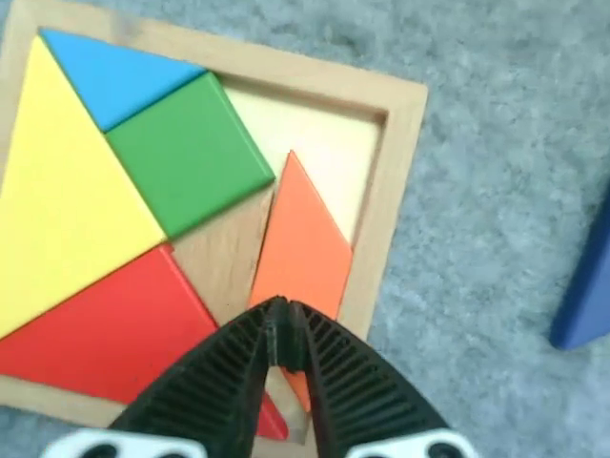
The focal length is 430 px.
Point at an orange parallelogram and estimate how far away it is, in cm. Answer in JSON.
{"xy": [303, 239], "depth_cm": 12.1}
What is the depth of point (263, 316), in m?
0.111
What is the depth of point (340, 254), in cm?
12.2
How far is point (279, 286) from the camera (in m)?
0.122
